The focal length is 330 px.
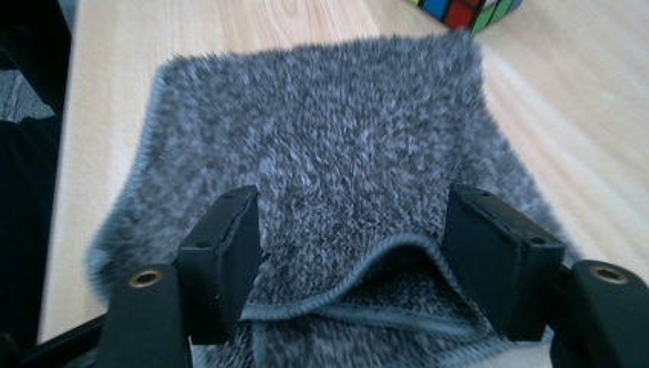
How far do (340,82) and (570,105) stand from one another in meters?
0.123

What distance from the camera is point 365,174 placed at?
0.134m

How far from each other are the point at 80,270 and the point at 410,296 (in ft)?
0.408

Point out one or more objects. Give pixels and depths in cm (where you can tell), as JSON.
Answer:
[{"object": "cloth", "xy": [322, 138], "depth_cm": 14.8}, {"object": "cube", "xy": [463, 8]}]

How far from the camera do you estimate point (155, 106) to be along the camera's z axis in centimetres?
16.3

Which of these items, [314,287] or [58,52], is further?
[58,52]

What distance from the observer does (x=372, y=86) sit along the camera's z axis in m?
0.166

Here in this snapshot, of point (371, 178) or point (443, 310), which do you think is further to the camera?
point (371, 178)

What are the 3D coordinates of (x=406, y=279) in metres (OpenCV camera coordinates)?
(0.025, 0.029, 0.099)

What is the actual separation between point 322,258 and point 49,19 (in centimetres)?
36.9

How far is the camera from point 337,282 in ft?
0.322

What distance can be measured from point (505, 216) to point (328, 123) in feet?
0.315

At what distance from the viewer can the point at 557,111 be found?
17.3cm

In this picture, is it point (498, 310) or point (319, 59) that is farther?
point (319, 59)

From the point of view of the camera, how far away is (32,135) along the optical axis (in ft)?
0.749

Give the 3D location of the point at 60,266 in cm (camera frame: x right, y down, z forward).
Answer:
(-10.3, 3.2, 12.9)

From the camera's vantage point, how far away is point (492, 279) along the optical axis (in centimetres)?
7.5

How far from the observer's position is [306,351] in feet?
0.300
